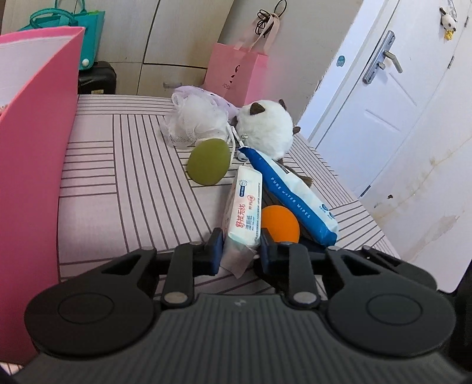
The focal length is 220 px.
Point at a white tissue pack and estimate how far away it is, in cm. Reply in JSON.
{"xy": [243, 211], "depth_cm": 15.7}
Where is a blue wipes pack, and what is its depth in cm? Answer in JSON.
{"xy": [291, 194], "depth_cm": 18.0}
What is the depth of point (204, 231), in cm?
17.9
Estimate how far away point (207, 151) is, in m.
0.198
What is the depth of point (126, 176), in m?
0.185
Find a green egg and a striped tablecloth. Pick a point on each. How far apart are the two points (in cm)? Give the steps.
Green egg: pixel (209, 162), depth: about 20.2 cm
Striped tablecloth: pixel (117, 189), depth: about 17.2 cm
Offset in the image plane: about 8.2 cm
Depth offset = 20.2 - 17.2 = 3.0 cm
Straight-line distance = sqrt(offset in the image plane^2 + depth offset^2) = sqrt(8.2^2 + 3.0^2) = 8.7 cm
